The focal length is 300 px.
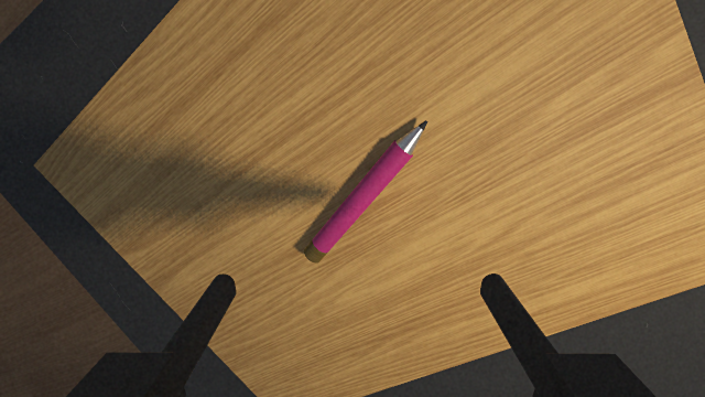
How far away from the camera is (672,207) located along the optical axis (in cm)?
18.5

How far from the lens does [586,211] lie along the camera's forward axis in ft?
0.637

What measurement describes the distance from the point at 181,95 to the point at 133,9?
0.057 meters

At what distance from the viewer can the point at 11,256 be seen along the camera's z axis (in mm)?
1406

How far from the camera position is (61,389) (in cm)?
175.8

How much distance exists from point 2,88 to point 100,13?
114mm

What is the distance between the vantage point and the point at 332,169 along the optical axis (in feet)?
0.692

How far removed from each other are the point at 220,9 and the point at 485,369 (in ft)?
1.104

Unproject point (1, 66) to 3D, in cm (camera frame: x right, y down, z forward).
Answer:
(-26.3, -9.9, 22.3)

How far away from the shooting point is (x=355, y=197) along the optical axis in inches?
7.89

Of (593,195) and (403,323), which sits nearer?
(593,195)

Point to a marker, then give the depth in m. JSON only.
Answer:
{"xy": [364, 194], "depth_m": 0.197}

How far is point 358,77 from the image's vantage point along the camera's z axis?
0.612 ft

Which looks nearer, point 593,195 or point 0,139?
point 593,195

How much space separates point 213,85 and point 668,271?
0.332 m

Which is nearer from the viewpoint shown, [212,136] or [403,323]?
[212,136]

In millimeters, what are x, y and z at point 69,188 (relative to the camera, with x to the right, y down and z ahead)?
(-241, -9, 254)

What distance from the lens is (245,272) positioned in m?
0.257
